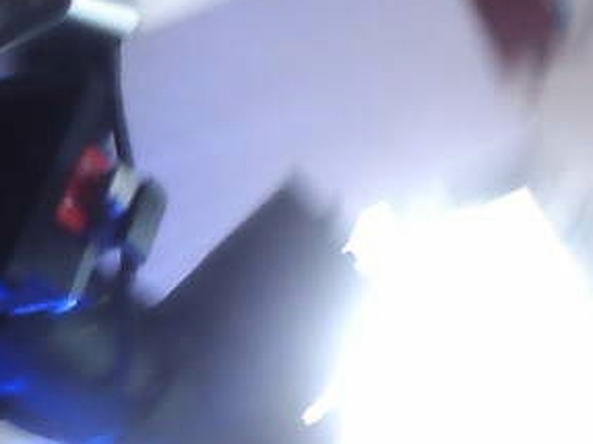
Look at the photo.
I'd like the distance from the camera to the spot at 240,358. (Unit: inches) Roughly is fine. Around 11 in
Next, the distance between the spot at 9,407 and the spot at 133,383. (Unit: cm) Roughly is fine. Around 3 cm
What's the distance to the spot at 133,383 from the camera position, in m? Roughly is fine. Around 0.26 m
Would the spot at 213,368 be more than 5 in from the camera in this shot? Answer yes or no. Yes
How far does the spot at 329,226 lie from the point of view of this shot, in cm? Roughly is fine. Around 28 cm
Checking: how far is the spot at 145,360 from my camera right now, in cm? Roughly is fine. Around 27 cm
